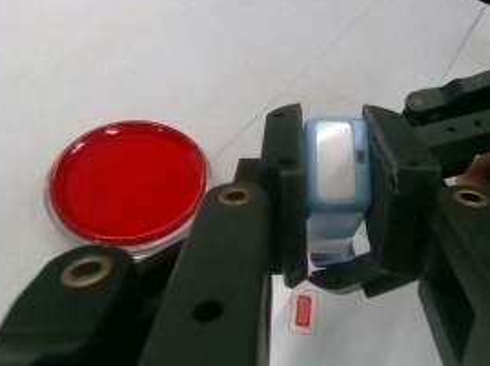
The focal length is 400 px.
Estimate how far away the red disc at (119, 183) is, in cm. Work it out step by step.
Actual span: about 7.4 cm
Edge pixels: (50, 183), (206, 183)
Span in pixels = 206 - 50 = 156 px
Depth = focal length * actual span / span in pixels = 400 * 7.4 / 156 = 19.0 cm
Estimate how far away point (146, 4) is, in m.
0.31
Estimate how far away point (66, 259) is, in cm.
6.3
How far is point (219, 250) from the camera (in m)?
0.07
